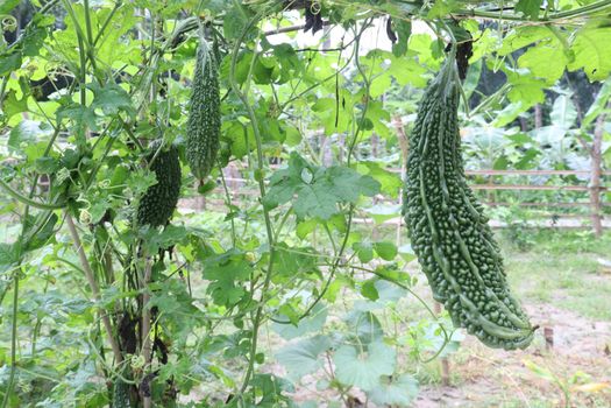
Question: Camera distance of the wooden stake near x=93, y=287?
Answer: Somewhere near 129.9 cm.

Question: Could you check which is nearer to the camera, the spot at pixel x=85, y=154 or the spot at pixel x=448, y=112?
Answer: That's the spot at pixel x=448, y=112.

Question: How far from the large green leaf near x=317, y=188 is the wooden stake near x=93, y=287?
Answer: It comes to 39.7 cm.

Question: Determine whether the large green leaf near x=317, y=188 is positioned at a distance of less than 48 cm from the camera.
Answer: No.

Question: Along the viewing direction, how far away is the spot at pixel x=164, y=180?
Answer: Maybe 122.0 cm.

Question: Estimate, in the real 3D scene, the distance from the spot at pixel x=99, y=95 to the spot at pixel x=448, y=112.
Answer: 41.9 cm or so.

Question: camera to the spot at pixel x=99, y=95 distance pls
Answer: Close to 110.4 cm.

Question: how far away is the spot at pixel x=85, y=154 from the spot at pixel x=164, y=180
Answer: Estimated: 10.9 cm.

